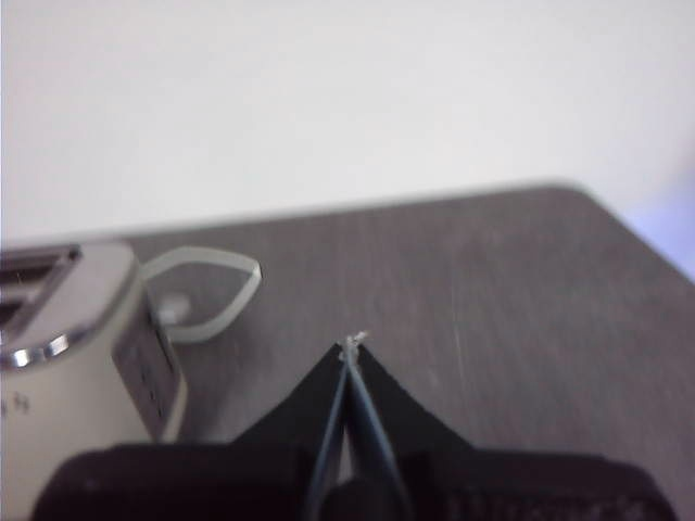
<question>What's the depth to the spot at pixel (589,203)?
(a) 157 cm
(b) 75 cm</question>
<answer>b</answer>
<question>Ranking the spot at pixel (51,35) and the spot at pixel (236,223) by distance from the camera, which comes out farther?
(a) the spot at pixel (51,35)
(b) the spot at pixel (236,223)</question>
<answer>b</answer>
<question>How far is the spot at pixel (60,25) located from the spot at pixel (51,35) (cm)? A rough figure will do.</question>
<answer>2 cm</answer>
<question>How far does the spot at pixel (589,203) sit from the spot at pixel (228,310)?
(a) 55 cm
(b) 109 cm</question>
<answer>a</answer>
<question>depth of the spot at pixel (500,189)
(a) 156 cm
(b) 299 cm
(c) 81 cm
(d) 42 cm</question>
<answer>c</answer>
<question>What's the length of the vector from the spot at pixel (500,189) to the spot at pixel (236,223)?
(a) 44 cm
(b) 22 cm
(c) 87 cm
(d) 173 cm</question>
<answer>a</answer>
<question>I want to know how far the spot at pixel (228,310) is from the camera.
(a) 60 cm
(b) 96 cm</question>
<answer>a</answer>
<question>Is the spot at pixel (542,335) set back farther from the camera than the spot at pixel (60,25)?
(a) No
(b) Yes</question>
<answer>a</answer>
